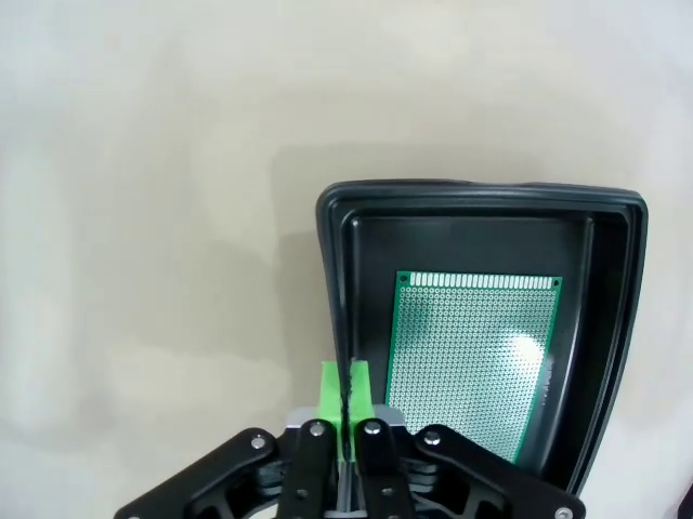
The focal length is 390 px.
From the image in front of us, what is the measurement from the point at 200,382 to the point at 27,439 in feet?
0.427

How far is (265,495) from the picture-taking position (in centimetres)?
9.5

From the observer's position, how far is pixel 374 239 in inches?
5.87

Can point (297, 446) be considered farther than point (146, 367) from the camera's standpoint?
No

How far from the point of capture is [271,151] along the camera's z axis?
143 millimetres

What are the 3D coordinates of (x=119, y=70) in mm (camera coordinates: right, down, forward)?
(-91, -81, 129)

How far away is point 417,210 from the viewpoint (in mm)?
143

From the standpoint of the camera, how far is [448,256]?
151 mm

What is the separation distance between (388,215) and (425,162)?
0.088ft

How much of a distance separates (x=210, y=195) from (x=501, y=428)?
17.6 cm

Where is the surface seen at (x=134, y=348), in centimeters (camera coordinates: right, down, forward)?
(-9.0, 3.6, 15.3)

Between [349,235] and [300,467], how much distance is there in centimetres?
8.9

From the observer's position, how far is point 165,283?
149 millimetres

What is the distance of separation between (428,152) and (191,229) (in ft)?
0.322

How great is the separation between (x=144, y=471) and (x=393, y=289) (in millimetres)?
158

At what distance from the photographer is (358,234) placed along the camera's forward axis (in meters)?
0.149

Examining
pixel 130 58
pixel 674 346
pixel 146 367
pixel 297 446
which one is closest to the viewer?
pixel 297 446

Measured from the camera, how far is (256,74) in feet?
0.445

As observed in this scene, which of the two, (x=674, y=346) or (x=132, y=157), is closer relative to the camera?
(x=132, y=157)

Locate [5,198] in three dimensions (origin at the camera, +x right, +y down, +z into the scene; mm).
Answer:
(-156, -32, 133)

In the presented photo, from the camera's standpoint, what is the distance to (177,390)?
159 mm

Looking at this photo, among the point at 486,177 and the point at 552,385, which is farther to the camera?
the point at 552,385

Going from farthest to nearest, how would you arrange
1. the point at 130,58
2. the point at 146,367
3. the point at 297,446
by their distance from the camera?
the point at 146,367 → the point at 130,58 → the point at 297,446
